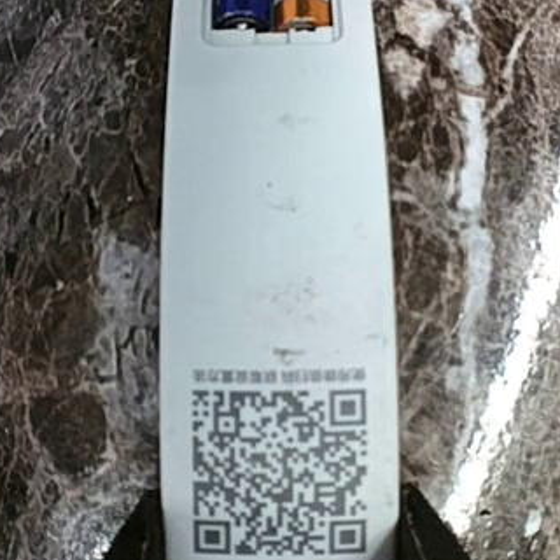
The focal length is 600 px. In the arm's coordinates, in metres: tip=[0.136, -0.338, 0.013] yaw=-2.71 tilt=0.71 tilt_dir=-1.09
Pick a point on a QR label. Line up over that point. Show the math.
QR label: at (280, 455)
Spot straight below the gripper: (283, 514)
Error right in the picture ≈ 0.000 m
Error up in the picture ≈ 0.013 m
Picture right, in the arm's axes = (cos(yaw), sin(yaw)) = (cos(-2.71), sin(-2.71)) = (-0.908, -0.418)
Picture up, in the arm's axes = (-sin(yaw), cos(yaw)) = (0.418, -0.908)
Move = error right × picture right + error up × picture up = 0.000 × (-0.908, -0.418) + 0.013 × (0.418, -0.908) = (0.005, -0.012) m
Goal = tip + move = (0.136, -0.338) + (0.005, -0.012) = (0.141, -0.350) m
Distance to move = √(0.005² + (-0.012)²) = 0.013 m
Lined up already (within 0.02 m)? 0.013 < 0.02, so yes
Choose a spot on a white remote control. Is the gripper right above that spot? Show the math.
White remote control: at (277, 300)
Spot straight below the gripper: (283, 514)
Error right in the picture ≈ 0.000 m
Error up in the picture ≈ 0.035 m
Picture right, in the arm's axes = (cos(yaw), sin(yaw)) = (cos(-2.71), sin(-2.71)) = (-0.908, -0.418)
Picture up, in the arm's axes = (-sin(yaw), cos(yaw)) = (0.418, -0.908)
Move = error right × picture right + error up × picture up = 0.000 × (-0.908, -0.418) + 0.035 × (0.418, -0.908) = (0.015, -0.032) m
Goal = tip + move = (0.136, -0.338) + (0.015, -0.032) = (0.151, -0.370) m
Distance to move = √(0.015² + (-0.032)²) = 0.035 m
Lined up (within 0.02 m)? 0.035 ≥ 0.02, so no
